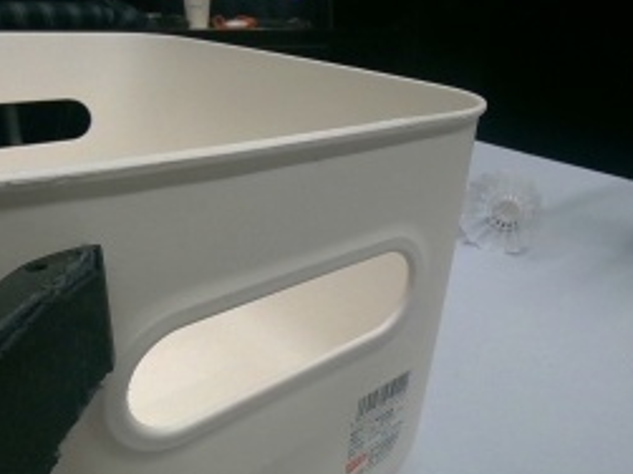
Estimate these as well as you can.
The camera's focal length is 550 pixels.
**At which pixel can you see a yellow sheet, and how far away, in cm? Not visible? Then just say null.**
null

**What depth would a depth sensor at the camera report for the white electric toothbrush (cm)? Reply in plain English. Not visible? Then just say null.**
null

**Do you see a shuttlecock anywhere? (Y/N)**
Y.

